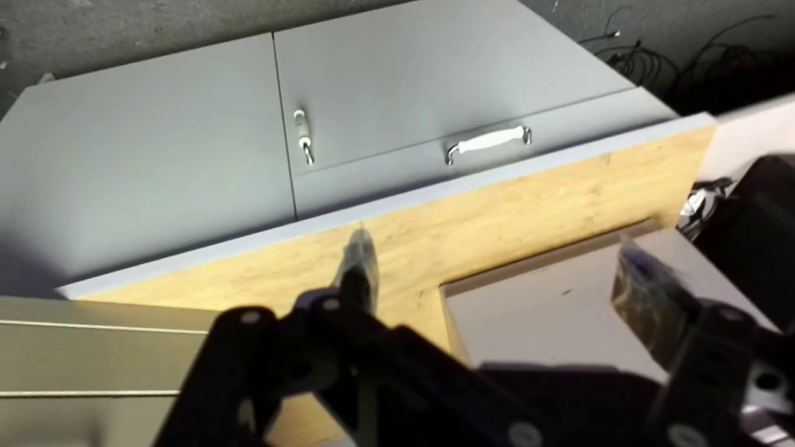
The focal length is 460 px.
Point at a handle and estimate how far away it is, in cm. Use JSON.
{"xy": [495, 138], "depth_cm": 68.6}
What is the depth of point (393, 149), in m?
0.718
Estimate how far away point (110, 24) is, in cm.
116.3
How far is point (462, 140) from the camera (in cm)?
71.6
